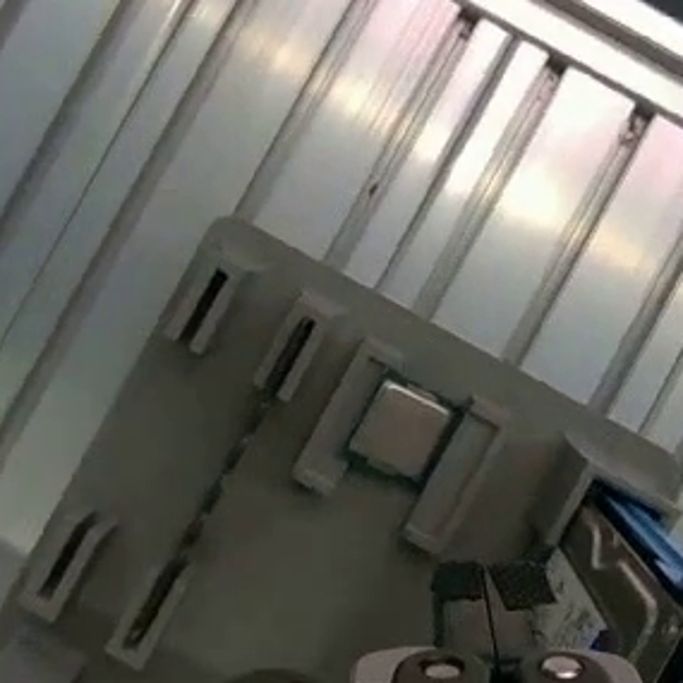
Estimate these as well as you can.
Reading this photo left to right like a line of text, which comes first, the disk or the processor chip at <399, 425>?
the processor chip
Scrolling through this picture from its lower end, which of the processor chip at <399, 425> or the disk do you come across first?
the disk
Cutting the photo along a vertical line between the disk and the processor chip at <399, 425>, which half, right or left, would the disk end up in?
right
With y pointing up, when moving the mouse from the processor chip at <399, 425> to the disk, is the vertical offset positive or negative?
negative
